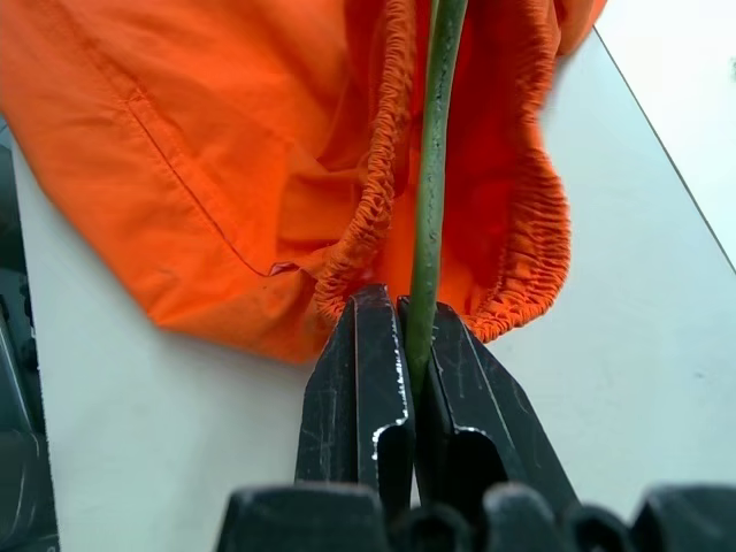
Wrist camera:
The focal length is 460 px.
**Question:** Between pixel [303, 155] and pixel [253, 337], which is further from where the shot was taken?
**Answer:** Pixel [303, 155]

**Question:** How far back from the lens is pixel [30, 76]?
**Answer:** 17.4 centimetres

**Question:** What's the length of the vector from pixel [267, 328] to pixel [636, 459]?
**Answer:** 18.5 centimetres

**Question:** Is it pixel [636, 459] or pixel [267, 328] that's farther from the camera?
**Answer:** Pixel [636, 459]

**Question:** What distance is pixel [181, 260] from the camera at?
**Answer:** 16.2 centimetres

